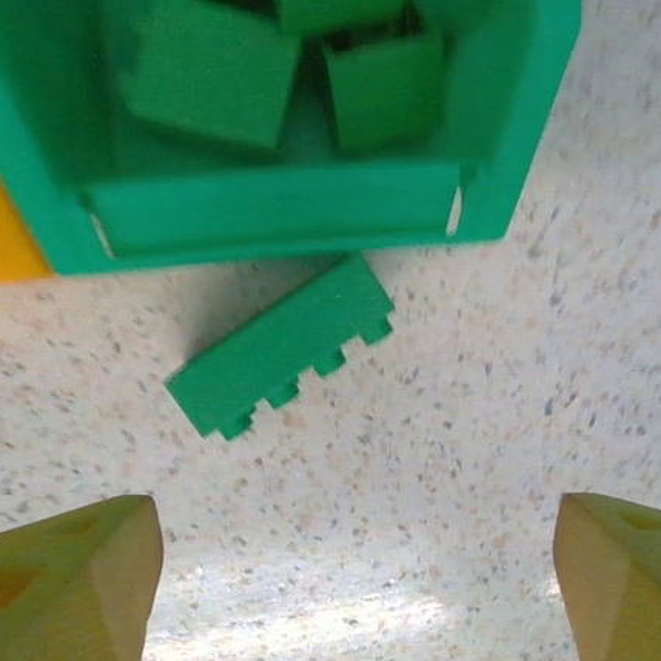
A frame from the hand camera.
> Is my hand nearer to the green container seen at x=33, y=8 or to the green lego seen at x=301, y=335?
the green lego
